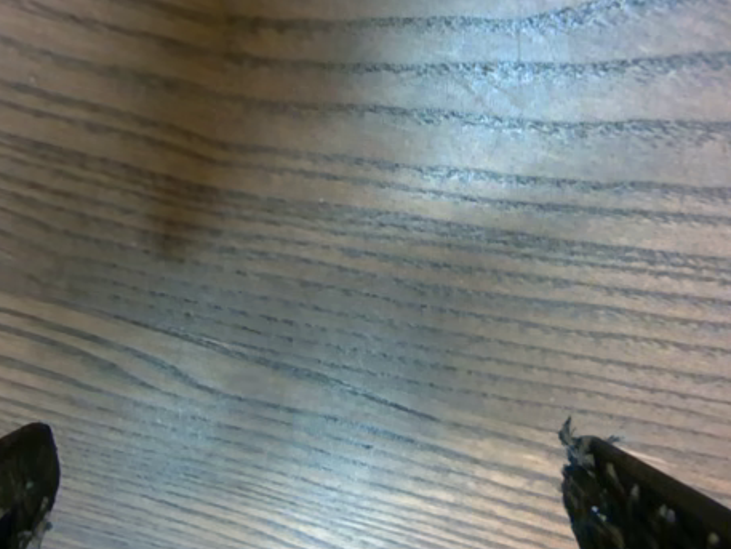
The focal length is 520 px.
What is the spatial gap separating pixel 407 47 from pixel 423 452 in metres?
0.105

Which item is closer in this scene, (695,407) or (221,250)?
(221,250)

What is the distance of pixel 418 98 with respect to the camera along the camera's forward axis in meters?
0.114

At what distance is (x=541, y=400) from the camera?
0.143m

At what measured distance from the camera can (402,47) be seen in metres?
0.110

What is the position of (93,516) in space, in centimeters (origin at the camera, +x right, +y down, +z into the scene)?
(-8.3, 7.4, 15.2)

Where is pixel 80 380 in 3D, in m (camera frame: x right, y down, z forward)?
(-0.077, 0.029, 0.134)

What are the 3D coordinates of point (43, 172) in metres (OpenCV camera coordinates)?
(-0.075, -0.024, 0.115)

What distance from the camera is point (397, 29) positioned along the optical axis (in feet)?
0.357

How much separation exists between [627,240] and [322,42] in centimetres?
8.4

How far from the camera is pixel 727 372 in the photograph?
14.3 centimetres

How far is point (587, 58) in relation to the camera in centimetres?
11.3

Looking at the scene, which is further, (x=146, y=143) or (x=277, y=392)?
(x=277, y=392)

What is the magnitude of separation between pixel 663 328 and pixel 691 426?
0.108ft

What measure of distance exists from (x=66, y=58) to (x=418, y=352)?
10.7cm

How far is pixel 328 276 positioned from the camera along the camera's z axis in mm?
127

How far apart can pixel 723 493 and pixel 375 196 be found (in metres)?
0.134

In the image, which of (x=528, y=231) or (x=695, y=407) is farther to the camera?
(x=695, y=407)

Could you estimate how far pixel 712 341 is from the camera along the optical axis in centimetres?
13.9

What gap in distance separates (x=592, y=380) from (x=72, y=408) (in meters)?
0.141

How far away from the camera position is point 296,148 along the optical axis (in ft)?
0.381
